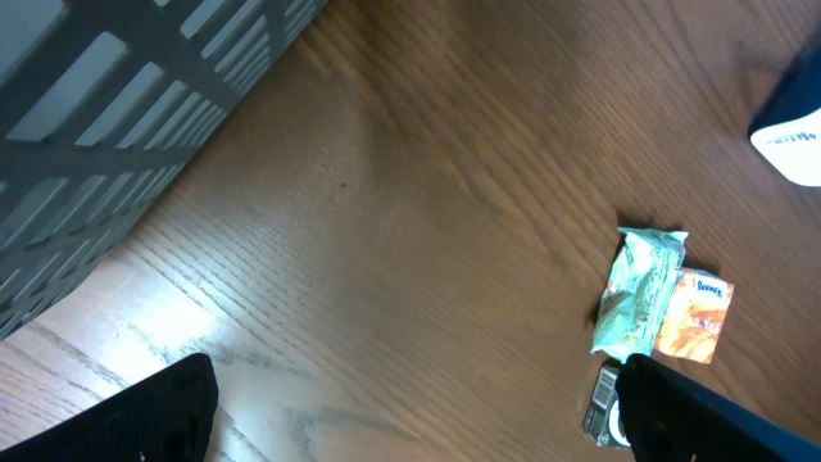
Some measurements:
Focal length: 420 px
(1) In which horizontal direction must the teal packet at x=645, y=268 be translated to be centred in the frame?
Solution: Left
(2) Does the orange packet at x=699, y=302 need to be pushed right or left to be horizontally centred in the photo?
Solution: Left
